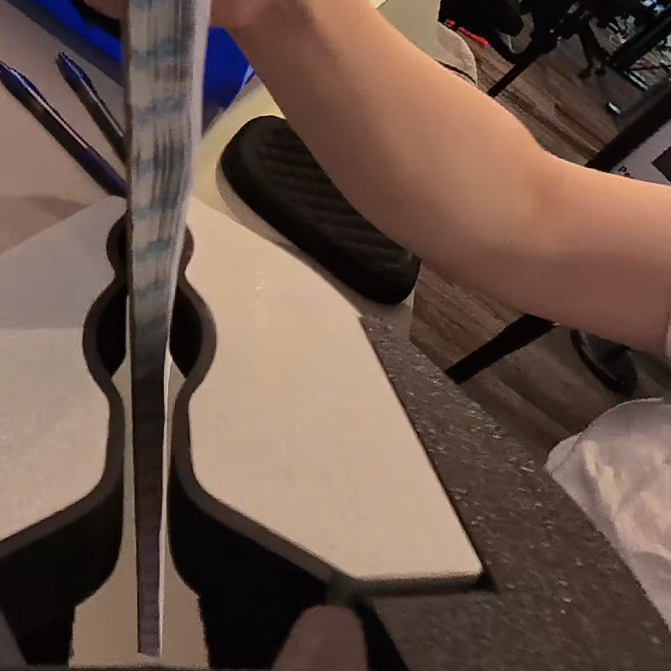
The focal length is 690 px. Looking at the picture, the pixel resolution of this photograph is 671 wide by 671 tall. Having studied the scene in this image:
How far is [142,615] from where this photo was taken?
0.425ft

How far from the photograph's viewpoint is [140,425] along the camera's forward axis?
101mm

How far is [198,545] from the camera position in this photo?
0.07 meters

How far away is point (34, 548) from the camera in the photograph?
0.06m

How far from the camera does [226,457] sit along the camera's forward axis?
7.7cm

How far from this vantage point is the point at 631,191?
0.50 metres

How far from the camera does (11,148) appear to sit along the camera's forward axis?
1.264ft

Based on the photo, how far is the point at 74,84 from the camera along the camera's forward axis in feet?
1.48

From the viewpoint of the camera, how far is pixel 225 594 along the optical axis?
0.08m
